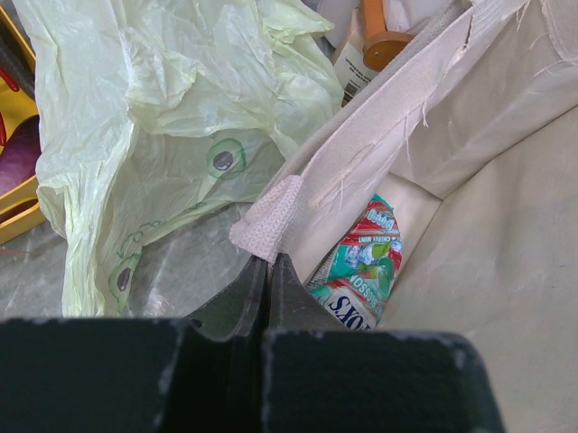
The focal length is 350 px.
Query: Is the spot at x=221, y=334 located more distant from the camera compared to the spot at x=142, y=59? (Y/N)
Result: N
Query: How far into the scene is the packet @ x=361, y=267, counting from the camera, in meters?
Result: 0.351 m
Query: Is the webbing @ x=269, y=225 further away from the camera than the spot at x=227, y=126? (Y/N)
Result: N
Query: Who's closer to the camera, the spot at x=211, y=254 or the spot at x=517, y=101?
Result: The spot at x=517, y=101
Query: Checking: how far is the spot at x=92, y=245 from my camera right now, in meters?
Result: 0.244 m
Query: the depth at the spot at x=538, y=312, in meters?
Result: 0.273 m
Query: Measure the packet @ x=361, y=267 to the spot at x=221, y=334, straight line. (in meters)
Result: 0.297 m
